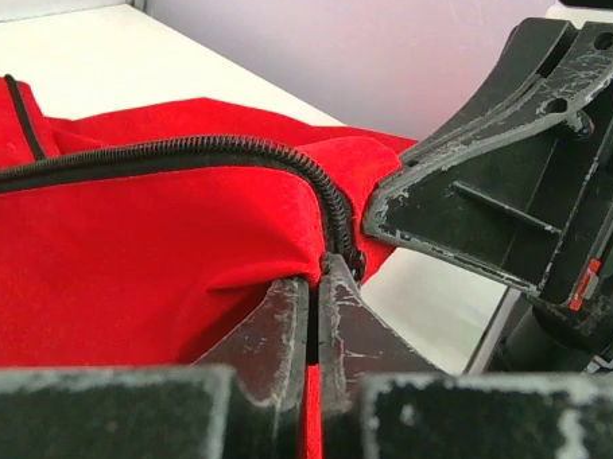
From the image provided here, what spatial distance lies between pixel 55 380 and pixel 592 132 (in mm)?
208

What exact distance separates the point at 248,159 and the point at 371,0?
68.8 centimetres

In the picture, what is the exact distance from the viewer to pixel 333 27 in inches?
31.57

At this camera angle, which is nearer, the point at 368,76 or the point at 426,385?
the point at 426,385

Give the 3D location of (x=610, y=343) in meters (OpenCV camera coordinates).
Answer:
(0.212, 0.079, 0.399)

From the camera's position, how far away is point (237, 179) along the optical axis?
0.15 metres

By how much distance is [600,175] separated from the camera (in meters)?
0.20

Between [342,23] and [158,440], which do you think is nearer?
[158,440]

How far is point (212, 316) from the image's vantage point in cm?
14.7

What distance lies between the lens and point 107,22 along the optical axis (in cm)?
83.7

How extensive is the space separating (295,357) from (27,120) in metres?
0.51

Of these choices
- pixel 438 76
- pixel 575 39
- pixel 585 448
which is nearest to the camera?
pixel 585 448

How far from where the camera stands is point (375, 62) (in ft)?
2.60

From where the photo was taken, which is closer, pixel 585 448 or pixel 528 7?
pixel 585 448

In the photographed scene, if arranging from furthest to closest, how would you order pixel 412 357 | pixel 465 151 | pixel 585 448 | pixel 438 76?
pixel 438 76 > pixel 465 151 > pixel 412 357 > pixel 585 448

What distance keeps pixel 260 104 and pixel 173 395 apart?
0.76 metres

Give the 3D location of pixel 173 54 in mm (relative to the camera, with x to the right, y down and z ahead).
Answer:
(-189, -249, 814)

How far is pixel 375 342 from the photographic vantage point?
0.09 metres

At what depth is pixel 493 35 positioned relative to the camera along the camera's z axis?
69.8 centimetres

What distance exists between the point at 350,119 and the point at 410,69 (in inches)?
4.69

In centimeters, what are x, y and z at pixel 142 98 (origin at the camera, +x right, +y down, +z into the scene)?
(-19.9, -15.9, 69.9)

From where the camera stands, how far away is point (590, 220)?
0.20 m

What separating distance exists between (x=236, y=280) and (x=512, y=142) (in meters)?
0.11
